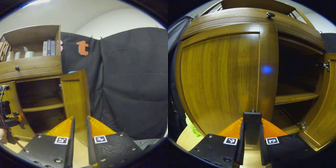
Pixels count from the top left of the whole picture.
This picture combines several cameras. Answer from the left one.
the wooden shoe cabinet located at column 24, row 69 observed depth - 13.7 in
the spot at pixel column 80, row 53 observed depth - 45.8 in
the spot at pixel column 74, row 46 observed depth - 44.9 in
the spot at pixel column 54, row 85 observed depth - 30.8 in
the spot at pixel column 106, row 78 observed depth - 43.3 in
the spot at pixel column 101, row 82 observed depth - 45.5 in
the spot at pixel column 39, row 113 depth from viewpoint - 28.3 in
depth of the spot at pixel column 129, row 121 - 28.1 in
